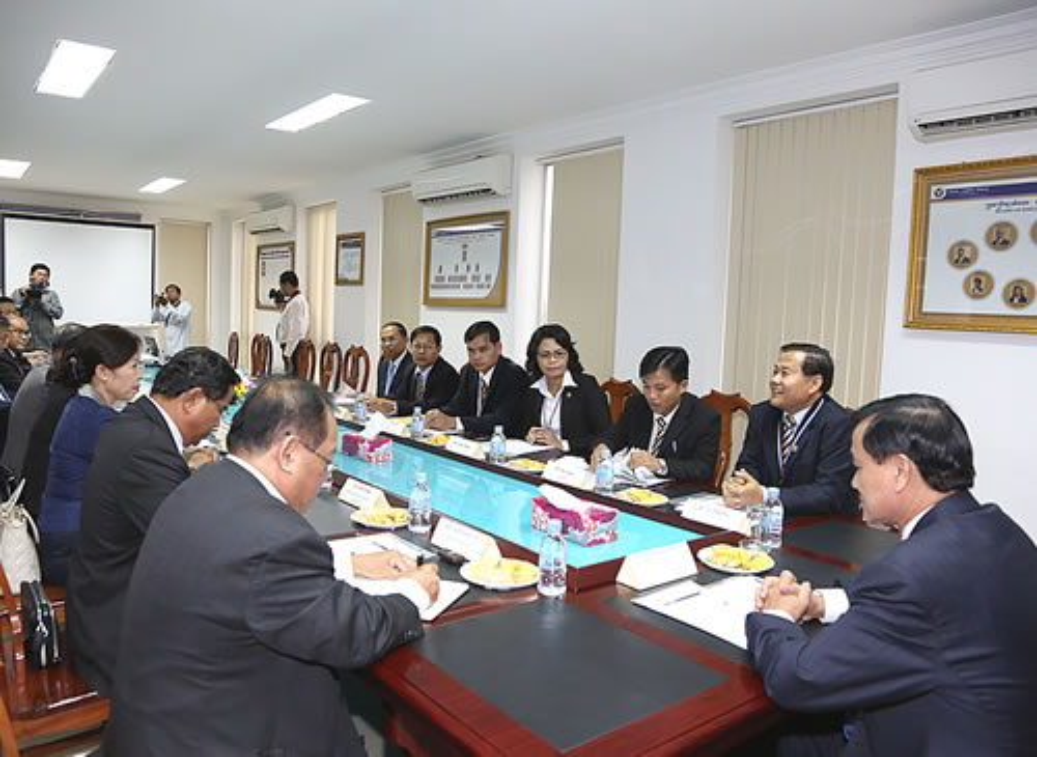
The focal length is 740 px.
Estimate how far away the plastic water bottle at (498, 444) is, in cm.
299.6
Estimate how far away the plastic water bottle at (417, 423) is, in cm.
352.0
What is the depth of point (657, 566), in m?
1.70
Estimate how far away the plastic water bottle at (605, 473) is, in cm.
256.1
